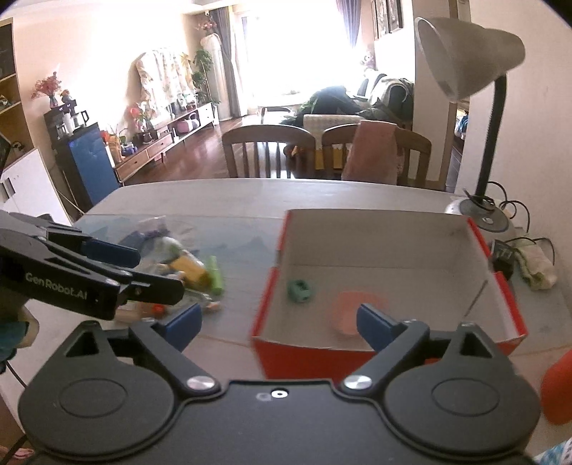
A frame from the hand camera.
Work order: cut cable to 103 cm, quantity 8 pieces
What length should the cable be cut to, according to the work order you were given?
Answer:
The cable should be cut to 103 cm.
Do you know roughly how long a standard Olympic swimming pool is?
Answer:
50 metres
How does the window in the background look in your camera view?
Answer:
Very bright and overexposed
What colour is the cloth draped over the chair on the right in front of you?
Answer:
Dusty pink
The surface at (226, 285) is how far from the camera in metres? No need to be exact. Return JSON.
Answer:
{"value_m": 0.42}
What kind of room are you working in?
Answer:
A home dining and living area
